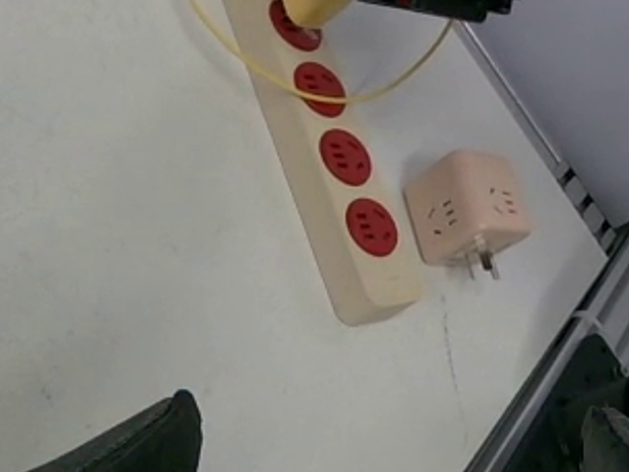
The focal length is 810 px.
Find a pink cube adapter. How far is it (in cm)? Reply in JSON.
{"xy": [466, 208], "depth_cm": 50.4}
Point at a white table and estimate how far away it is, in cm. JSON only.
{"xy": [13, 280], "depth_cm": 34.6}
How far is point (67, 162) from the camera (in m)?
0.382
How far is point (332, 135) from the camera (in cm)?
47.2
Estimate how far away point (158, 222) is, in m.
0.406
